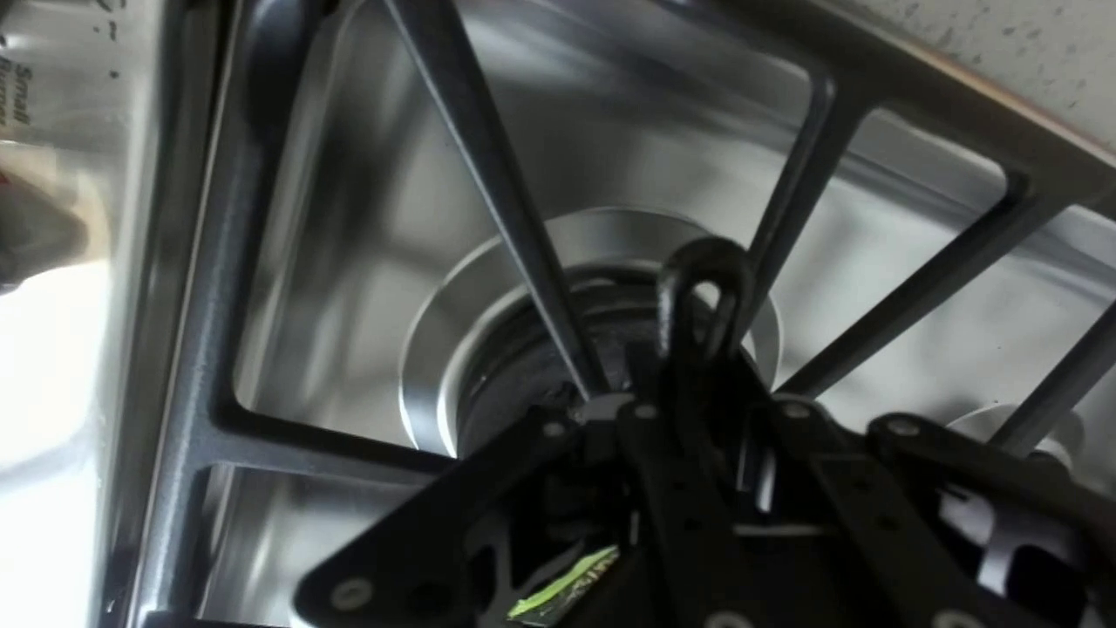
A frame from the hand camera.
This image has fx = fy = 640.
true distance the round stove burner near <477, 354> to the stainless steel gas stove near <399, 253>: 4cm
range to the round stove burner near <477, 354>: 23cm
